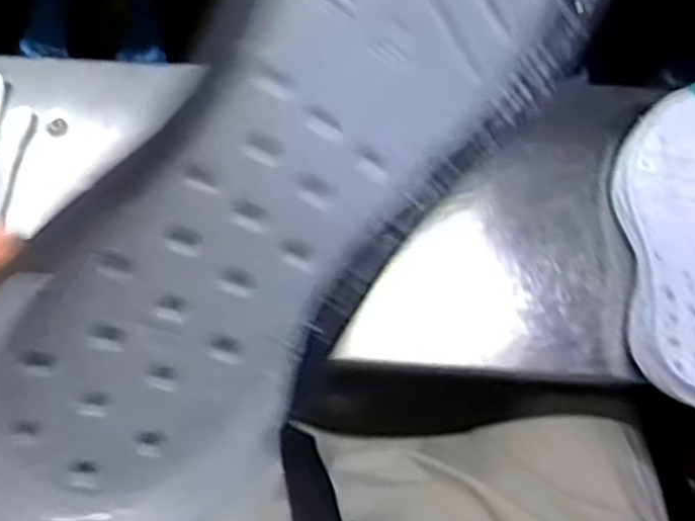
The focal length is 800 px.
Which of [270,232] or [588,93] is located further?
[588,93]

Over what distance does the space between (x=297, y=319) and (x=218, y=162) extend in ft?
0.196

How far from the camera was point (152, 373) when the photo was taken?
26.4 centimetres

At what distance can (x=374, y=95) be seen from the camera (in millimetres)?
278

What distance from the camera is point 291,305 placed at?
0.904ft

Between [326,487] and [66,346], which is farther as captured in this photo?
[326,487]

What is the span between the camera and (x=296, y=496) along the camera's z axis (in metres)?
0.587

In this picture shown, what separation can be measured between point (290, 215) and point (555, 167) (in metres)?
0.454

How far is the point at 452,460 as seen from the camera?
69.2 cm

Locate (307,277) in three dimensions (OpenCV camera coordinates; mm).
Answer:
(-15, 5, 275)

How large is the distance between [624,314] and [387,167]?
0.420 metres

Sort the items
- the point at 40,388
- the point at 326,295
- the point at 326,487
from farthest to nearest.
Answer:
1. the point at 326,487
2. the point at 326,295
3. the point at 40,388

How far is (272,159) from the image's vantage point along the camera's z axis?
264 millimetres

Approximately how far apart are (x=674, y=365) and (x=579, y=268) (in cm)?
8.8

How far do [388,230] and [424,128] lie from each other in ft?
0.123

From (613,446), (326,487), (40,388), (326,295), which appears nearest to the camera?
(40,388)

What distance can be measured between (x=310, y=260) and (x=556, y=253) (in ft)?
1.388

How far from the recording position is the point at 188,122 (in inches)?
9.77

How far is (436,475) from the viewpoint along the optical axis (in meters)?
0.638

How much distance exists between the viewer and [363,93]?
0.276 meters

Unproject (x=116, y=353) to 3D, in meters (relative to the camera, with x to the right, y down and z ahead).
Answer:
(-0.075, 0.030, 0.258)

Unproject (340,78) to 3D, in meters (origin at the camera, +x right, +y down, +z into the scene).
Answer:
(-0.003, -0.061, 0.270)
